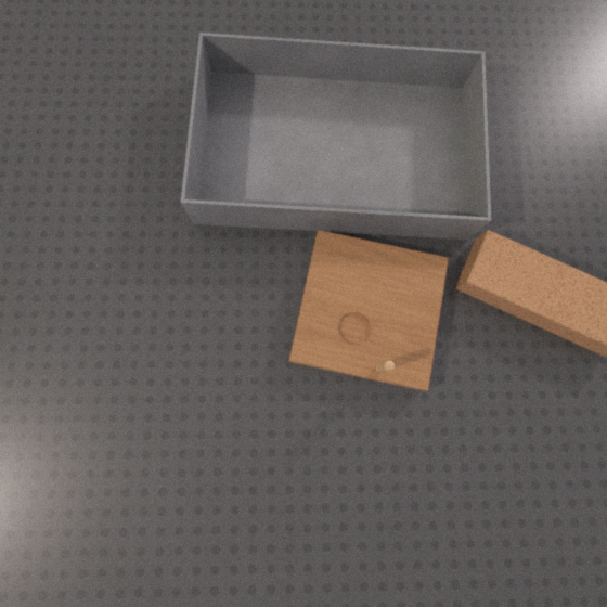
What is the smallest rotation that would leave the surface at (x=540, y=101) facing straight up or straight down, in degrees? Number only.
0
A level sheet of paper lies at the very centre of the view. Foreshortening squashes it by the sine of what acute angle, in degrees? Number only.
79
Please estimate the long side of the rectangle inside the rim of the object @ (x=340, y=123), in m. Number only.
0.24
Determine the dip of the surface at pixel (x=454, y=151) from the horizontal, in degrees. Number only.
0
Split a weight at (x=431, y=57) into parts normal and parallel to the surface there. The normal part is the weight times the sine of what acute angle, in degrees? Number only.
0
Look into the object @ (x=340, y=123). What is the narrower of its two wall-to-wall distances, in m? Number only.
0.15
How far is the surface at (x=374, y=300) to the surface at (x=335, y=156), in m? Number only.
0.14
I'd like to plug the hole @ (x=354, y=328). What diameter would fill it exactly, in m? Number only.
0.03
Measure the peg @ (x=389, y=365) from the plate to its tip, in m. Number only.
0.03
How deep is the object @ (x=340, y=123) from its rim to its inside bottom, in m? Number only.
0.04
